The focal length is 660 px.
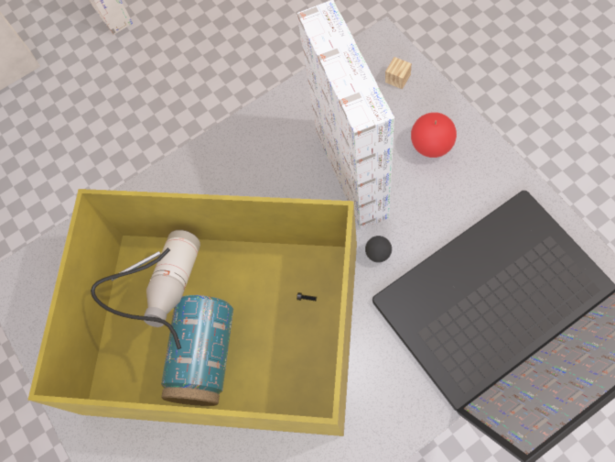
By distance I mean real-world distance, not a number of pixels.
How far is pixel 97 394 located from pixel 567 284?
0.74 m

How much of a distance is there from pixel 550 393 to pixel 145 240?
0.67 meters

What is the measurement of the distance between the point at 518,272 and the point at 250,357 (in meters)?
0.43

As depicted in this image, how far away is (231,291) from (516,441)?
484 millimetres

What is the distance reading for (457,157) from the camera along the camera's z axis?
1117mm

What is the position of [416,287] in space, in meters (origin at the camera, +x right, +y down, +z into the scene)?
(0.170, 0.087, 1.027)

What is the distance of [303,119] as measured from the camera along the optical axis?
46.17 inches

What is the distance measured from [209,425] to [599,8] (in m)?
1.70

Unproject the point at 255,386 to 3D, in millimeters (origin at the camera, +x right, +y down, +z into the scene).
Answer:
(-78, 235, 1003)

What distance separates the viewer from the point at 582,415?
0.78 m

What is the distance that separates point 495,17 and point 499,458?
126.3 cm

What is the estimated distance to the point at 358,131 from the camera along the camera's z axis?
0.80 m

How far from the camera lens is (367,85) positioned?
819mm

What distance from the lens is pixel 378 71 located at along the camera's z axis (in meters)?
1.20

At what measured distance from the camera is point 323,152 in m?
1.14

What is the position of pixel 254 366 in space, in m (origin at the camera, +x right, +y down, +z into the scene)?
(-0.080, 0.206, 1.015)

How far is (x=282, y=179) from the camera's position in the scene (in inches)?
44.60

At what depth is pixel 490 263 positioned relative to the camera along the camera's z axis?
1.03 meters
